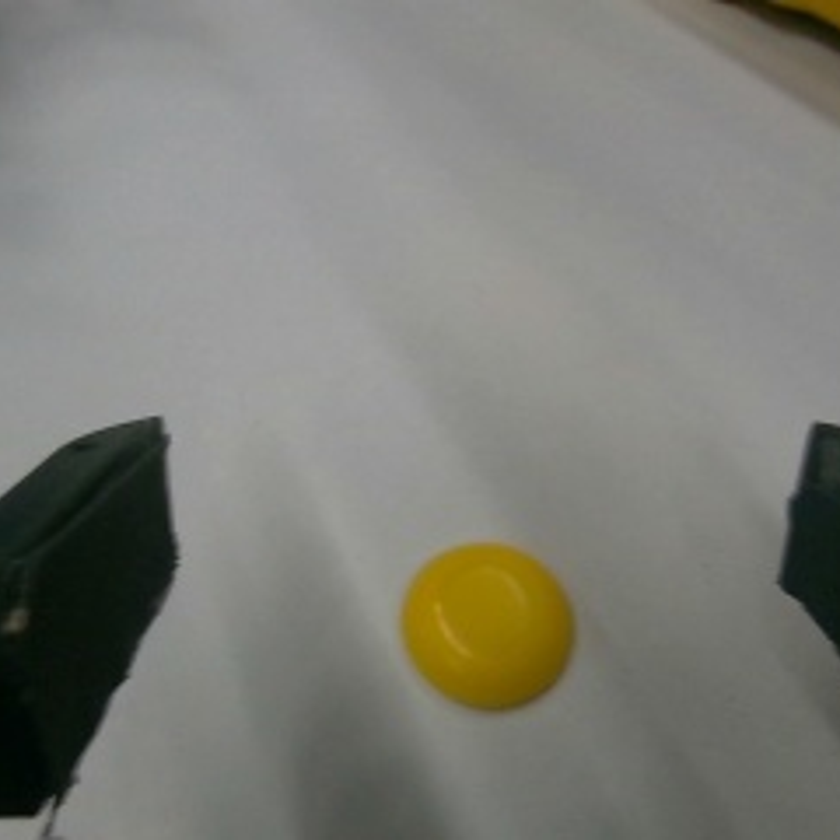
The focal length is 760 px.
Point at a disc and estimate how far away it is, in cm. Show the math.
Location: (488, 624)
Opposite edges: (400, 626), (572, 626)
Apparent size = 572 - 400 = 172 px
Actual size ≈ 2.9 cm
Depth = focal length × actual size / apparent size = 760 × 2.9 / 172 = 12.8 cm
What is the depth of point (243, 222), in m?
0.199
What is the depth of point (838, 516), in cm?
8.1
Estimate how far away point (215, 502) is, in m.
0.149
